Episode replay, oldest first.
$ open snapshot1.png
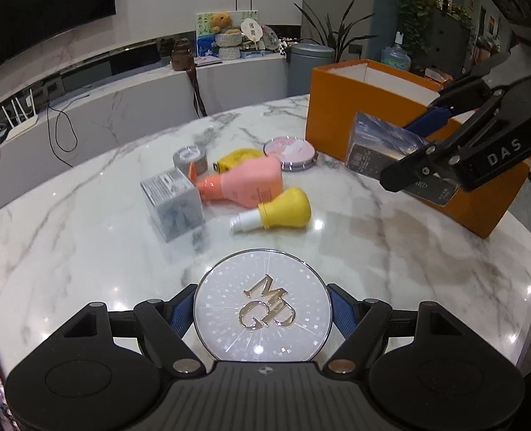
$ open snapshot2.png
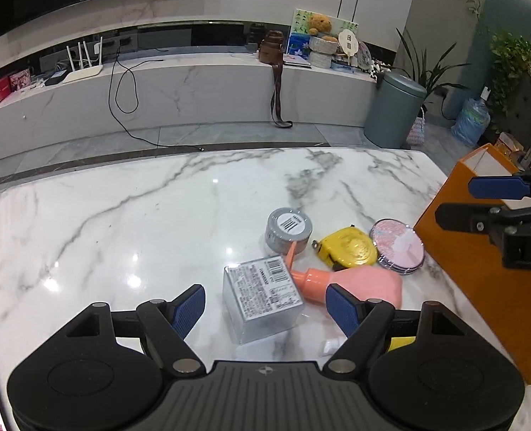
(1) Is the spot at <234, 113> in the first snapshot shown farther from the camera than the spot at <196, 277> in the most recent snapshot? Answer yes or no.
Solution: yes
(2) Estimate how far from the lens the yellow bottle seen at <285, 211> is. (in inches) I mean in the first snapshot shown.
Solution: approx. 9.4 inches
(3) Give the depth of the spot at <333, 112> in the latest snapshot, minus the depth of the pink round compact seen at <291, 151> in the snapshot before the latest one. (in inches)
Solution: 38.3 inches
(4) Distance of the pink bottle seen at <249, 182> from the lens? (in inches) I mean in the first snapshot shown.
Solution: approx. 10.0 inches
